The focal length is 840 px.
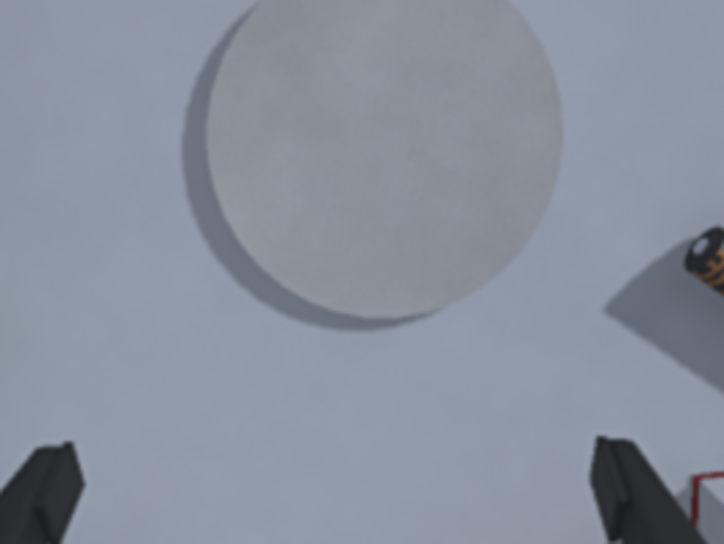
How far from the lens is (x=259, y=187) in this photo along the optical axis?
220 mm

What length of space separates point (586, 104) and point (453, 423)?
9.4cm

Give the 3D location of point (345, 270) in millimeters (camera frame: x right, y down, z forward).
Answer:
(-4, 0, 225)

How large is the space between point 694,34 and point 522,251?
0.07 m

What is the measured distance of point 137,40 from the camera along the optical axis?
214 millimetres

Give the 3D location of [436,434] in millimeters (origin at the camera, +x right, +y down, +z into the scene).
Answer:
(22, 47, 241)

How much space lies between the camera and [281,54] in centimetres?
21.3

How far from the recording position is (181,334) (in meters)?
0.23

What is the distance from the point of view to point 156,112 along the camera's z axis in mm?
218

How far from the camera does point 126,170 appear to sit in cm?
22.1

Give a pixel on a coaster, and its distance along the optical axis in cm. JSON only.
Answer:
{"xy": [384, 134], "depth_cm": 21.8}

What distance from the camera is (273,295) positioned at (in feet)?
0.75

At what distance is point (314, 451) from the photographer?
24.0 cm
